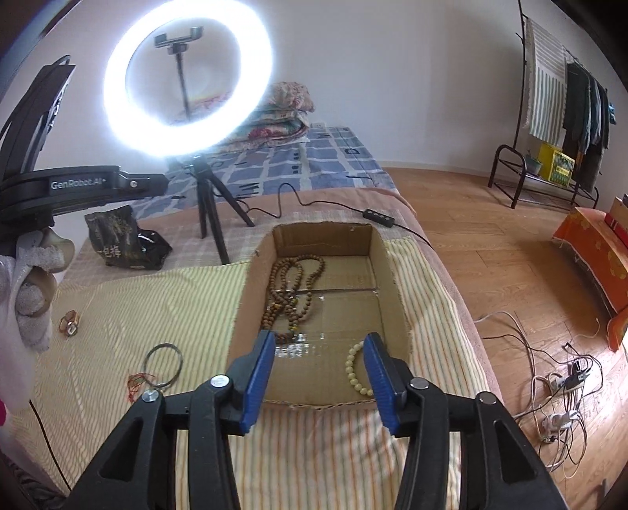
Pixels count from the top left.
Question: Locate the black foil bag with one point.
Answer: (122, 239)

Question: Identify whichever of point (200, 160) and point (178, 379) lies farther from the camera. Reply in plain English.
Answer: In this photo, of point (200, 160) and point (178, 379), the more distant one is point (200, 160).

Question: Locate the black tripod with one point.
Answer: (208, 212)

